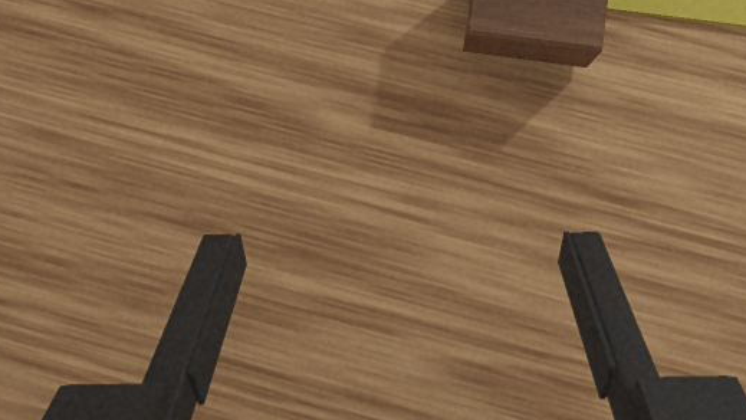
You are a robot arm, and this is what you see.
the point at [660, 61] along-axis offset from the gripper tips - 86 mm
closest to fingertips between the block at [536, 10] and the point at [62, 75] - The block at [536, 10]
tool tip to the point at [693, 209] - 118 mm
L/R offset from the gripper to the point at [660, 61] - Right by 94 mm
